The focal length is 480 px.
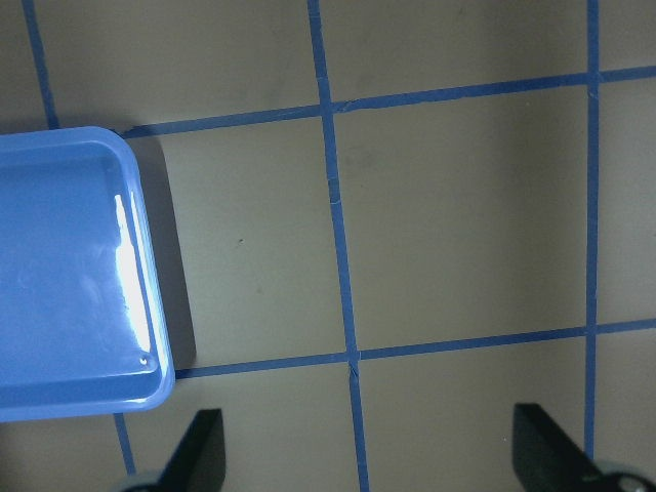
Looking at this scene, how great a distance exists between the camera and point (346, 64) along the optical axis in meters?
0.418

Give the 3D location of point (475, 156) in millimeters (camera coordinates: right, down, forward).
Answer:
(132, -82, 436)

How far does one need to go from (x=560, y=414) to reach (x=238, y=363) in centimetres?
33.6

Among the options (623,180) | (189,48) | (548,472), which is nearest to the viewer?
(548,472)

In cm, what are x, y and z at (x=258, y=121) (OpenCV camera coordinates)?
(-6.4, -11.2, 42.8)

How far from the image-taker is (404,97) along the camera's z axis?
0.424m

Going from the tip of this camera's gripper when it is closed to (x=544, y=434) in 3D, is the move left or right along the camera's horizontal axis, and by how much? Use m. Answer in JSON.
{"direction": "right", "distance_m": 0.044}

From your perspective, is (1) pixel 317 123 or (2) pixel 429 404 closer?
(1) pixel 317 123

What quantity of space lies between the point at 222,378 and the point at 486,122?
0.354 meters

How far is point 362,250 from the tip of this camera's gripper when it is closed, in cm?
30.0

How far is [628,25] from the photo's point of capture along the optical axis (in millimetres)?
412

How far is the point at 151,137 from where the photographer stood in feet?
1.411

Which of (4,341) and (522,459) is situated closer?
(522,459)

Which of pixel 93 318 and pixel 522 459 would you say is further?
pixel 93 318

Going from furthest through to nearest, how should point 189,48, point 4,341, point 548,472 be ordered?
point 4,341 > point 189,48 > point 548,472

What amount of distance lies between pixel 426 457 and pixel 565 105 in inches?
14.76

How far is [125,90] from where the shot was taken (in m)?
0.421

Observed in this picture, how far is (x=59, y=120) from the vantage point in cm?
42.7

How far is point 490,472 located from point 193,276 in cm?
37.3

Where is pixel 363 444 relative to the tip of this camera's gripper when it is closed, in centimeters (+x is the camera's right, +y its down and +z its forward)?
(2.3, 15.0, 34.0)

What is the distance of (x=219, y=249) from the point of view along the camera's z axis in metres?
0.453

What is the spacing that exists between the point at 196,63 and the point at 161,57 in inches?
1.20

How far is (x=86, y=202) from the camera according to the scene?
1.446 ft

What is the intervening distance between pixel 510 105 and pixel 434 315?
208 mm

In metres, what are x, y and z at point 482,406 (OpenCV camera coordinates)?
(0.157, 0.165, 0.491)

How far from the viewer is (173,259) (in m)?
0.455

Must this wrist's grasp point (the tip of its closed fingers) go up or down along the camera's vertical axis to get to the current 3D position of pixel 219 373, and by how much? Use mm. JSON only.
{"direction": "down", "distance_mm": 71}
